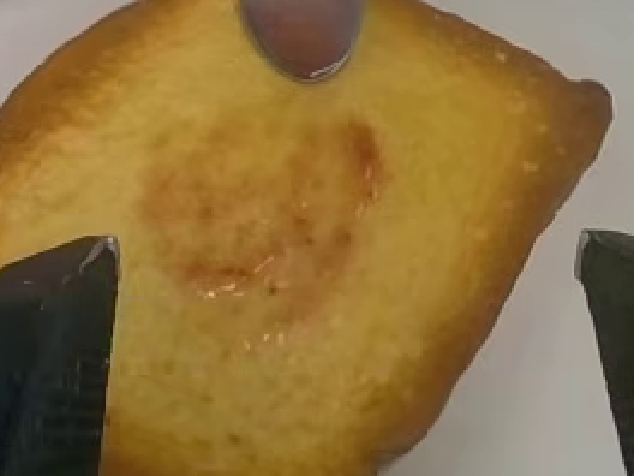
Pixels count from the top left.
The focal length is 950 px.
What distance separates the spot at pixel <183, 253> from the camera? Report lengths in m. About 0.180 m.
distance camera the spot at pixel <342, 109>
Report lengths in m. About 0.204 m.
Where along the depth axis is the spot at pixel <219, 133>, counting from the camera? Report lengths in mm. About 196 mm.
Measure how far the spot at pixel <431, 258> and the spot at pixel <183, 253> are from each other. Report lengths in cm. About 4.8 cm.
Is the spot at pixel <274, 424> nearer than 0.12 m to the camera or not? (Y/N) N.
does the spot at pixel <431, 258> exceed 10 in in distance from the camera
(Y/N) N.
